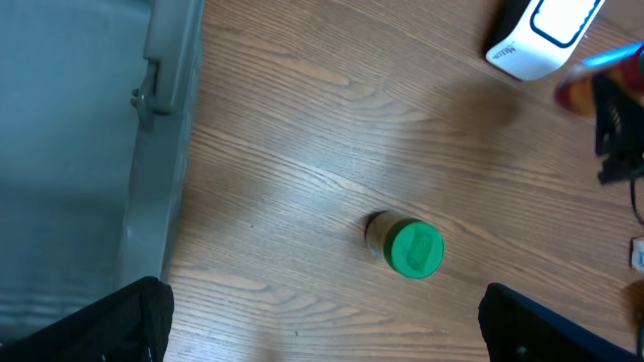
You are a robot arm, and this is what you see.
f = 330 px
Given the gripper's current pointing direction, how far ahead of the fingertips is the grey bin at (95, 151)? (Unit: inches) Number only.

10.5

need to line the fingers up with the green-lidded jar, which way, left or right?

right

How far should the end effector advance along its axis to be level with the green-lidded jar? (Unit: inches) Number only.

8.8

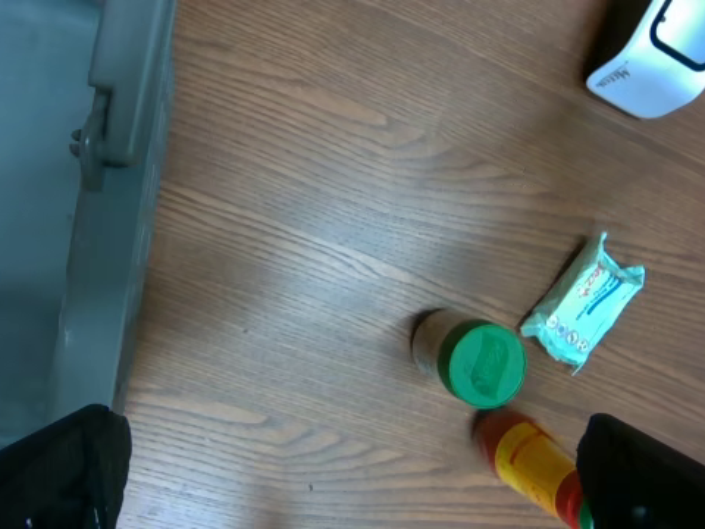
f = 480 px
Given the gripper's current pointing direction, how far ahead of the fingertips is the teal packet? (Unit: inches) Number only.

12.1

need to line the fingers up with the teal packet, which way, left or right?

right

